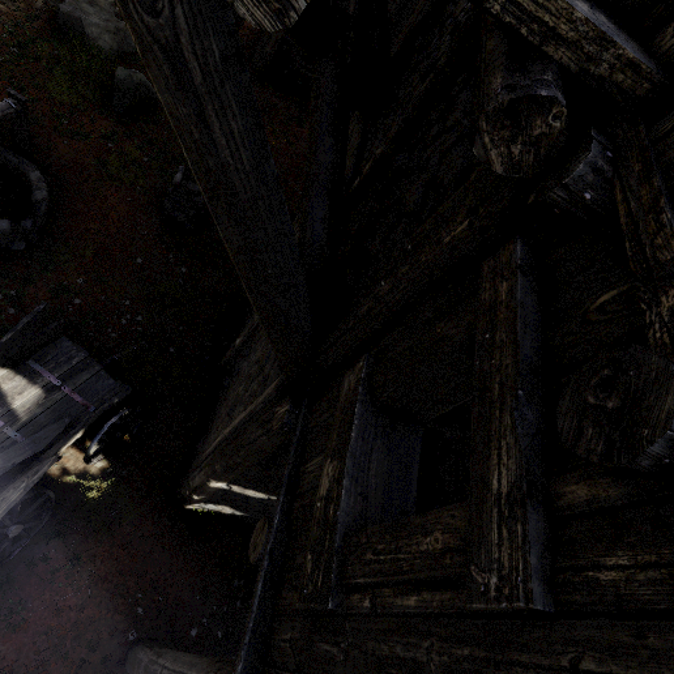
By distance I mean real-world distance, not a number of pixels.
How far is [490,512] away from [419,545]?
1.45 feet

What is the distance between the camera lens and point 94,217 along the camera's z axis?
30.0ft

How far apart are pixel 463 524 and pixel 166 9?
218 cm

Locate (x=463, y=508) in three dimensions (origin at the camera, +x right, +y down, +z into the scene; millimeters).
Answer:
(458, 619, 1457)

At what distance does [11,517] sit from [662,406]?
7563 millimetres

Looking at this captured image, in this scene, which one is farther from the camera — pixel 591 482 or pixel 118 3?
pixel 118 3

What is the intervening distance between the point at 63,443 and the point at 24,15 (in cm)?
1044

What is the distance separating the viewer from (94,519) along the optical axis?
6.84 metres

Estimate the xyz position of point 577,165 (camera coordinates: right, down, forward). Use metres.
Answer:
(0.83, -0.58, 1.39)

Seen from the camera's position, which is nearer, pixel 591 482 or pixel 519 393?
pixel 591 482

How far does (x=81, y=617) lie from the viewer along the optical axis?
6335 mm

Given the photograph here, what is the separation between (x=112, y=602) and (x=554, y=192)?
8042mm

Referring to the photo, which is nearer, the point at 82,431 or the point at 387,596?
the point at 387,596

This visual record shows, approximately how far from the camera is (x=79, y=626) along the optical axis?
20.5ft

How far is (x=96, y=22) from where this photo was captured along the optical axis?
1066 centimetres

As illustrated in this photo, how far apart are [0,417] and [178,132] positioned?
6352 millimetres

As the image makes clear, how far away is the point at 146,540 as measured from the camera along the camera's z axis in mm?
7087

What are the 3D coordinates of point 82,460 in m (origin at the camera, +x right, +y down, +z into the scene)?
(-4.21, 2.09, 7.26)

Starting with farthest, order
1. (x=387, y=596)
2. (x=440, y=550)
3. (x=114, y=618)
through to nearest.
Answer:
(x=114, y=618) → (x=387, y=596) → (x=440, y=550)

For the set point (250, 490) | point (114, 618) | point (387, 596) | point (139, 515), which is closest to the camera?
point (387, 596)

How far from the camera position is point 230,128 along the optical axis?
198 cm

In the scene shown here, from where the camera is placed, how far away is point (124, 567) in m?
6.82

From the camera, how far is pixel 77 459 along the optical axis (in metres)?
7.23
